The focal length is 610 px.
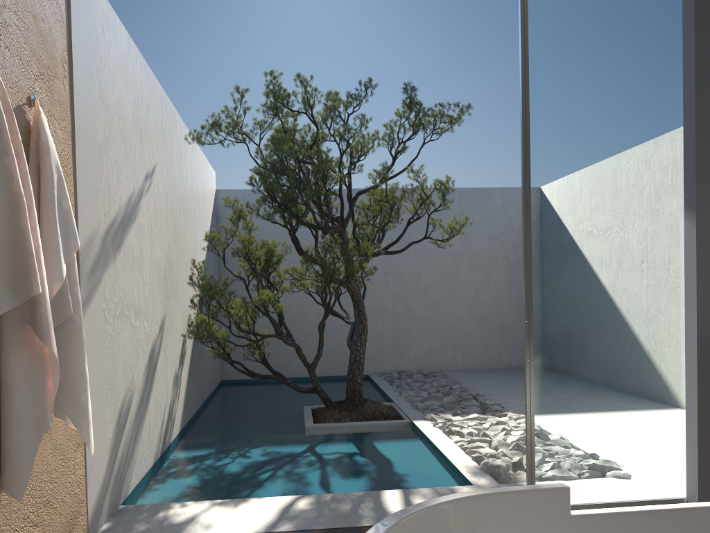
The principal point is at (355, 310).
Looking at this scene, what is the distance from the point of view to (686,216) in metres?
3.31

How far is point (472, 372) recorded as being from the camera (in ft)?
29.8

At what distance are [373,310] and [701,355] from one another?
19.9 ft

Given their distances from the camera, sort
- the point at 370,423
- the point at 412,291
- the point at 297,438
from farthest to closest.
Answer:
1. the point at 412,291
2. the point at 370,423
3. the point at 297,438

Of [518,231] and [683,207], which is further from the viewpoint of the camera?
[518,231]

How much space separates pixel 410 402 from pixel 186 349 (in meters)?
2.47

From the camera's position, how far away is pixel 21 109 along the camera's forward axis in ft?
7.96

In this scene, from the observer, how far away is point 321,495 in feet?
12.2

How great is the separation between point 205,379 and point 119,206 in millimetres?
3795

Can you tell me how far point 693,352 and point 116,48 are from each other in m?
3.82

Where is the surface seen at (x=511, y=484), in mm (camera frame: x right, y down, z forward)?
(978, 1086, 3836)

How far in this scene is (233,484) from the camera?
13.6 ft

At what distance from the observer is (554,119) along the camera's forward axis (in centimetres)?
326

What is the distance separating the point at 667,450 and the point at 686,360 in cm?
51

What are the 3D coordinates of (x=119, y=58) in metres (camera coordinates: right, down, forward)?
(-1.49, -1.60, 3.88)

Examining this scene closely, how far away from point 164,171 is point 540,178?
10.8 ft

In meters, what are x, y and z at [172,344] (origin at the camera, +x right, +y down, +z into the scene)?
(-1.59, 0.29, 5.33)

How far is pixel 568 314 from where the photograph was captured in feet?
10.8

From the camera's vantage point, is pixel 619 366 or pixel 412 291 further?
pixel 412 291

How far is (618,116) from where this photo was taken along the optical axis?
3.30 metres

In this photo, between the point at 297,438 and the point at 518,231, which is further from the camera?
the point at 518,231

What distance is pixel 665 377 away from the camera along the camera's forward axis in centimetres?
336

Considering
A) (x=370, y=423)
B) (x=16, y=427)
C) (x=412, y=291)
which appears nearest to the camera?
(x=16, y=427)
